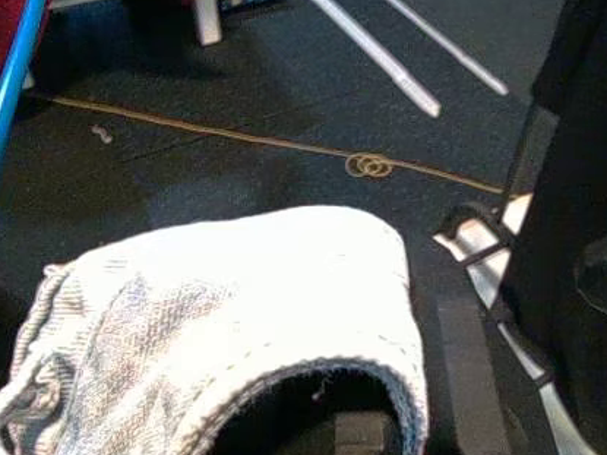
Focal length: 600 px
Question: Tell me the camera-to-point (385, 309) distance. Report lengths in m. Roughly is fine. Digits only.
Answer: 0.07

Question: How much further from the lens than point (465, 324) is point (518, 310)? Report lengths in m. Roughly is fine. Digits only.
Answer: 0.77

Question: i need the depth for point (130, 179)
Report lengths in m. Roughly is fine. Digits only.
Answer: 1.15

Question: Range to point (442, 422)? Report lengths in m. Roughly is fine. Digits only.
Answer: 0.06

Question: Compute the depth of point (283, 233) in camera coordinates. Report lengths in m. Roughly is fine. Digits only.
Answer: 0.08

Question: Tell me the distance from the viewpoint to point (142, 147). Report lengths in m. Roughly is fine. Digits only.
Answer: 1.21

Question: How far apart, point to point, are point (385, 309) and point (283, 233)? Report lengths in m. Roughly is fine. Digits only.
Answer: 0.02

